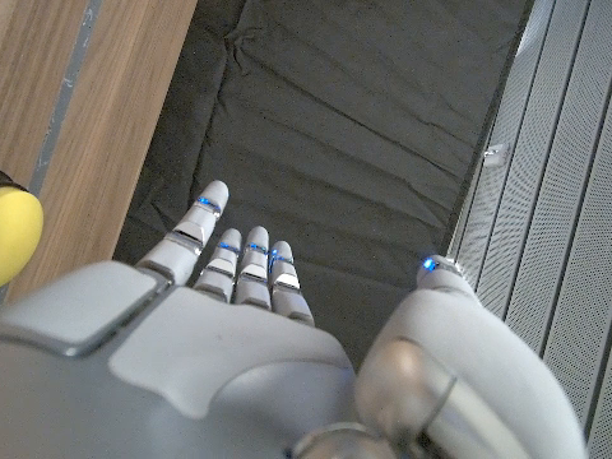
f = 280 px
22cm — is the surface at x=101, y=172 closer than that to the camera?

Nope.

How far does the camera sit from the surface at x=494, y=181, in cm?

Approximately 170.6cm.

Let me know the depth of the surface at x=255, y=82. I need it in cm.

Approximately 66.3cm.

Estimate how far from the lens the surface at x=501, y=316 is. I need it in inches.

55.9in or so.

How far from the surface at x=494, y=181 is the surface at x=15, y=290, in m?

Roughly 2.043m.

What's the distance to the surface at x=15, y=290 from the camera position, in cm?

It's 28.1cm away.

